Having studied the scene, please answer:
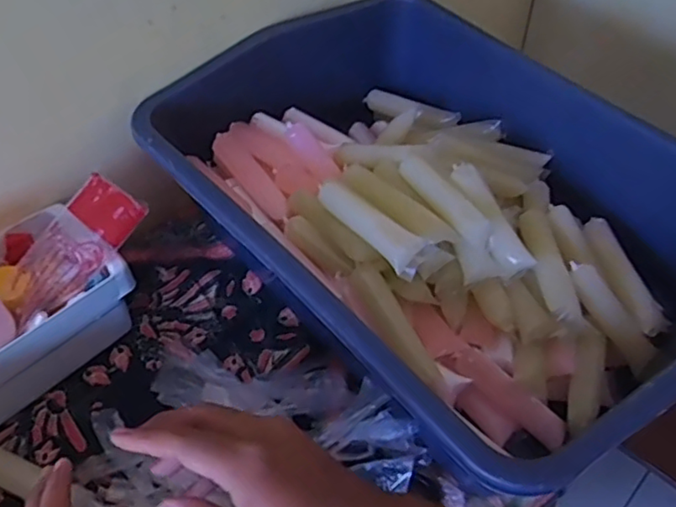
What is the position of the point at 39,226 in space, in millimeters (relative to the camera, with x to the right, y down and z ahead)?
(-272, -24, 576)

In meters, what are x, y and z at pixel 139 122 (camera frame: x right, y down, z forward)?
(-0.176, -0.116, 0.563)

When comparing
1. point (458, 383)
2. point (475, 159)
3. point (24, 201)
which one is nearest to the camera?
point (458, 383)

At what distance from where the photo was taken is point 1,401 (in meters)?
0.515

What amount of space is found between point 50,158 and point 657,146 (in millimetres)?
530

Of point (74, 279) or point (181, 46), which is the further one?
point (181, 46)

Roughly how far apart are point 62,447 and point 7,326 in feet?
0.360

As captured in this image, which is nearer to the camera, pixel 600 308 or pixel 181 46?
pixel 600 308

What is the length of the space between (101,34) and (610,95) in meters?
0.902

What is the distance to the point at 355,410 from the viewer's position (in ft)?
1.692

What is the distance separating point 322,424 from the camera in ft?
1.722

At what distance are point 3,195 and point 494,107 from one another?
1.547ft

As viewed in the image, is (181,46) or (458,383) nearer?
(458,383)

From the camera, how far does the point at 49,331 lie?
1.698 feet

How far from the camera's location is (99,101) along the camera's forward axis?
1.831 feet

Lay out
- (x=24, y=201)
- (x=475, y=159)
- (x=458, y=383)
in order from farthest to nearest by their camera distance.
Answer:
(x=475, y=159) > (x=24, y=201) > (x=458, y=383)

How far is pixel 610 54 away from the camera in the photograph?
41.36 inches

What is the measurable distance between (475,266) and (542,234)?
3.56 inches

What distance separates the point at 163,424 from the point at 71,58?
0.334m

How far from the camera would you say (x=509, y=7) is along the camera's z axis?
990 mm

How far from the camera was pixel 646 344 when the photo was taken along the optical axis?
20.44 inches

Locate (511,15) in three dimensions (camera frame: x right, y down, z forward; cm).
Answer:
(27.9, -38.1, 101.1)

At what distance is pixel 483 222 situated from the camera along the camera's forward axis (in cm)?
50.7
